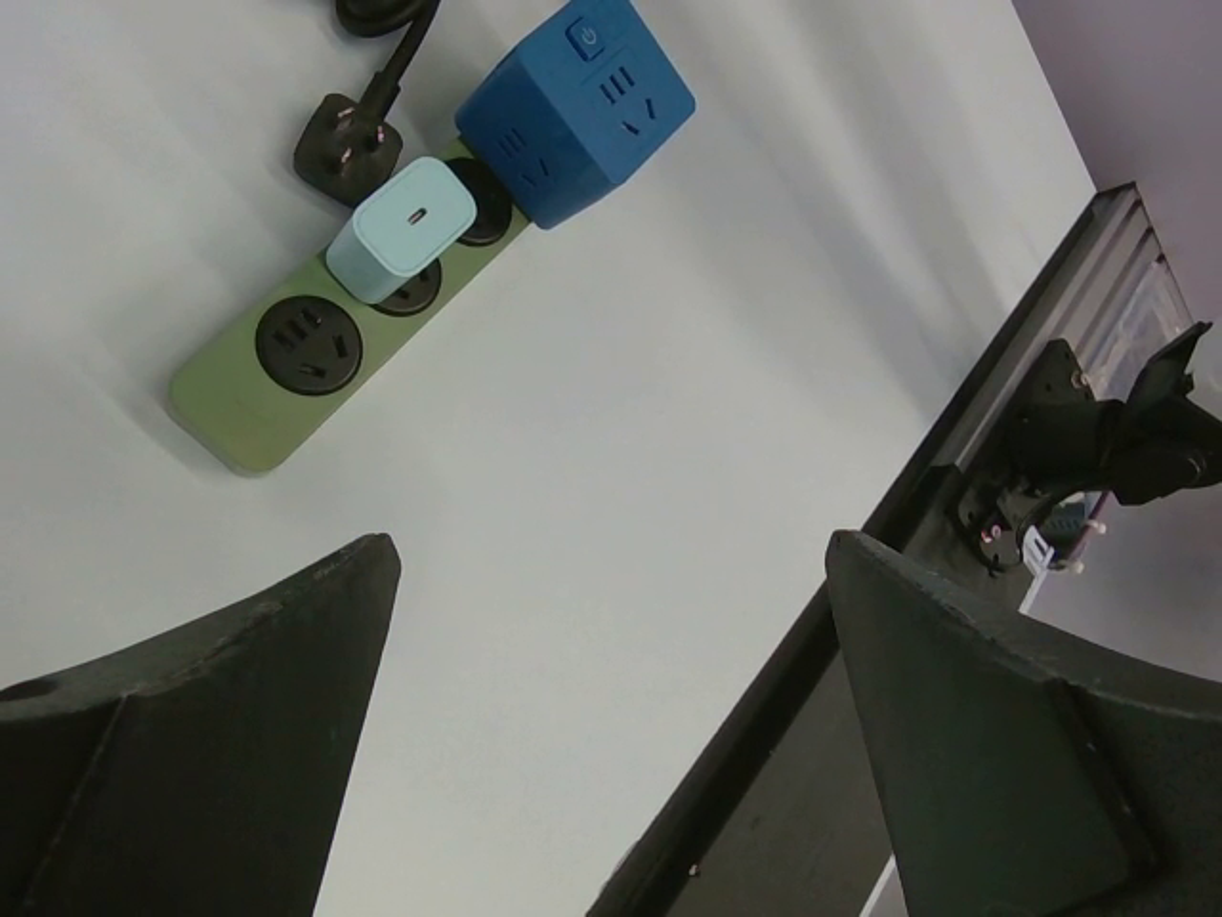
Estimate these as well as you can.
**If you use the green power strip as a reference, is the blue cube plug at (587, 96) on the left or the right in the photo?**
right

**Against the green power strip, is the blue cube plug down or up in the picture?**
up

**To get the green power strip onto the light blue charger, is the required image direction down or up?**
up

